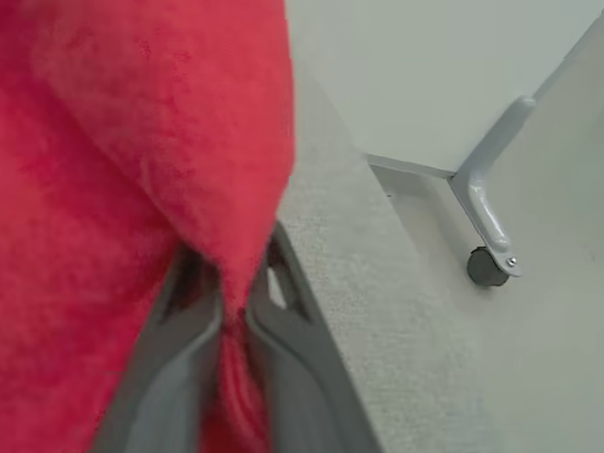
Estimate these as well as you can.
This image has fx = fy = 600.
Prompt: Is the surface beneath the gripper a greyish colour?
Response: Yes, the surface under the gripper is a pale grey.

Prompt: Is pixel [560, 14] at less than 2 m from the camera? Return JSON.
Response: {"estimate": true}

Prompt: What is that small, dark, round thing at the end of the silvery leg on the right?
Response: It is a castor wheel.

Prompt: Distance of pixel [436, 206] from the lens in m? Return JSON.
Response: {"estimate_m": 1.139}

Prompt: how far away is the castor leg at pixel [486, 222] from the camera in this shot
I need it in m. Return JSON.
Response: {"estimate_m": 1.024}

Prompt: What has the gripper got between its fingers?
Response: A piece of red fabric

